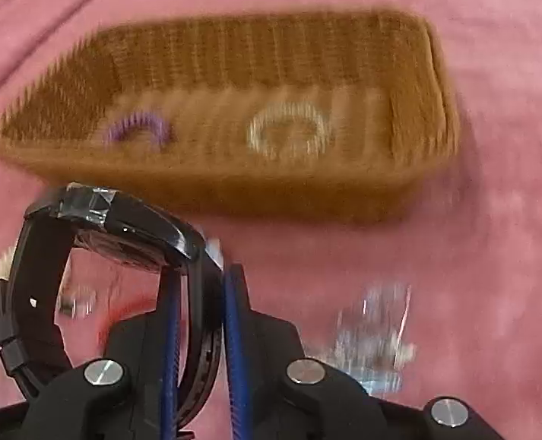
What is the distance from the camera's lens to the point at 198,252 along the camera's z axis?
11.6 cm

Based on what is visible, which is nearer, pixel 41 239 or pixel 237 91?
pixel 41 239

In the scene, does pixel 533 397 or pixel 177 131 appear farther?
pixel 177 131

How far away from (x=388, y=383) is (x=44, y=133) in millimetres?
278

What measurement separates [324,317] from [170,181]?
10.2 centimetres

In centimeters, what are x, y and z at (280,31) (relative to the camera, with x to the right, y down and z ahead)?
(1.0, -14.5, 34.3)

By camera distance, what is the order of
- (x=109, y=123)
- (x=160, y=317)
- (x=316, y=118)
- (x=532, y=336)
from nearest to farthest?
(x=160, y=317), (x=532, y=336), (x=316, y=118), (x=109, y=123)

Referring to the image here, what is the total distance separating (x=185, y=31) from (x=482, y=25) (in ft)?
0.959

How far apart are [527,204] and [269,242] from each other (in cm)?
15.7

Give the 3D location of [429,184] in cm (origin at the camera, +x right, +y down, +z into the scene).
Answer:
(9.7, -2.0, 27.4)

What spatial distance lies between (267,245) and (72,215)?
161 millimetres

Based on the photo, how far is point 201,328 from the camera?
107 mm

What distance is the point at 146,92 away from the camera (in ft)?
1.260

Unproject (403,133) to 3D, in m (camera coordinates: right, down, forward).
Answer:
(0.085, -0.053, 0.288)

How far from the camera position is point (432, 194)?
0.883 ft

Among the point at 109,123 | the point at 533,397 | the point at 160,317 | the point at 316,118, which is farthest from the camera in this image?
the point at 109,123

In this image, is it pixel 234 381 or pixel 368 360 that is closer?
pixel 234 381

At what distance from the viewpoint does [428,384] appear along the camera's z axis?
0.632 ft

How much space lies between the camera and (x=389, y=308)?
0.729ft

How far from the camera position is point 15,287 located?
111 mm

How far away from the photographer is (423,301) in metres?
0.222

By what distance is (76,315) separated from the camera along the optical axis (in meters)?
0.238

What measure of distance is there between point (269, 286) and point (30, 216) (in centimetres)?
14.8
